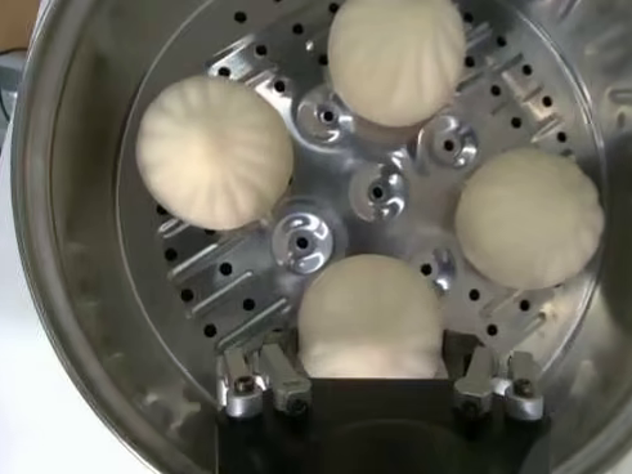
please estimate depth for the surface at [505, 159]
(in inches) 8.8
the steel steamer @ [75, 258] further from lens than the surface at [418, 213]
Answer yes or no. No
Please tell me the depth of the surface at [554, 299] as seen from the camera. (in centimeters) 24.0
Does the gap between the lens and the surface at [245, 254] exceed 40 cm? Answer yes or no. No
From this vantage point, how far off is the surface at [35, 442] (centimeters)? 37.2
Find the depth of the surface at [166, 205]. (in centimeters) 21.4
